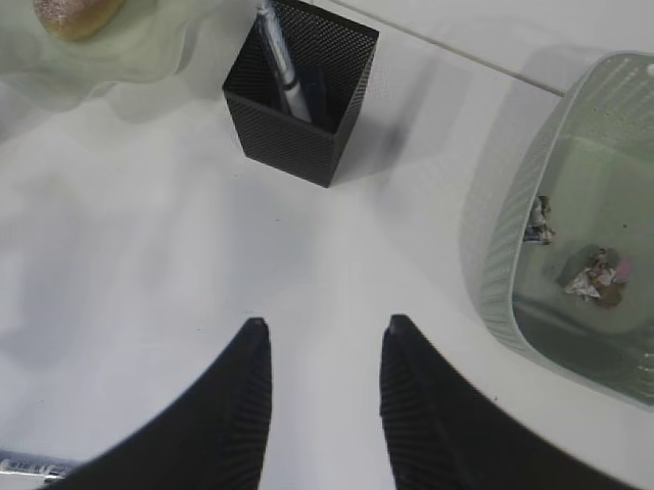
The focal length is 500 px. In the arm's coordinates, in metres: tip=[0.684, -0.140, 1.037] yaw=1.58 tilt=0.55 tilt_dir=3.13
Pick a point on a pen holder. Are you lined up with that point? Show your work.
Pen holder: at (325, 41)
Spot straight below the gripper: (314, 301)
Offset right in the picture: about 0.009 m
Offset up in the picture: about 0.168 m
Picture right, in the arm's axes = (cos(yaw), sin(yaw)) = (cos(1.58), sin(1.58)) = (-0.009, 1.000)
Picture up, in the arm's axes = (-sin(yaw), cos(yaw)) = (-1.000, -0.009)
Move = offset right * picture right + offset up * picture up = 0.009 * (-0.009, 1.000) + 0.168 * (-1.000, -0.009) = (-0.168, 0.007) m
New position = tip + move = (0.684, -0.140) + (-0.168, 0.007) = (0.516, -0.133) m
Length of the move = sqrt((-0.168)^2 + 0.007^2) = 0.168 m
Lined up (within 0.02 m)? 0.168 >= 0.02, so no
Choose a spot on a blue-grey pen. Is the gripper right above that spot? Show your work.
Blue-grey pen: at (293, 94)
Spot straight below the gripper: (314, 301)
Offset right in the picture: about -0.013 m
Offset up in the picture: about 0.135 m
Picture right, in the arm's axes = (cos(yaw), sin(yaw)) = (cos(1.58), sin(1.58)) = (-0.009, 1.000)
Picture up, in the arm's axes = (-sin(yaw), cos(yaw)) = (-1.000, -0.009)
Move = offset right * picture right + offset up * picture up = -0.013 * (-0.009, 1.000) + 0.135 * (-1.000, -0.009) = (-0.135, -0.014) m
New position = tip + move = (0.684, -0.140) + (-0.135, -0.014) = (0.549, -0.154) m
Length of the move = sqrt((-0.135)^2 + (-0.014)^2) = 0.136 m
Lined up (within 0.02 m)? 0.136 >= 0.02, so no
